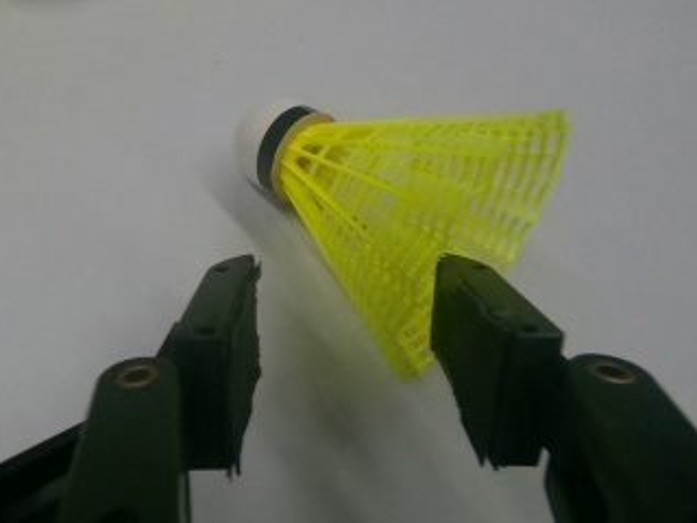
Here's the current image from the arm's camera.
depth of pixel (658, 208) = 17.6 cm
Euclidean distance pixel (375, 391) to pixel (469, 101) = 12.0 cm
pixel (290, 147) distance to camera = 11.7 cm
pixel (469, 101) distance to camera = 18.4 cm
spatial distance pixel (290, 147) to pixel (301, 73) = 6.9 cm
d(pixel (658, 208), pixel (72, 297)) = 19.1 cm
